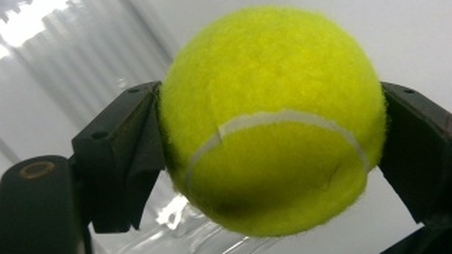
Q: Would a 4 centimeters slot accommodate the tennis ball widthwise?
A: no
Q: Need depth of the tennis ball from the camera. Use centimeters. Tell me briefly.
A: That's 6.9 centimeters.
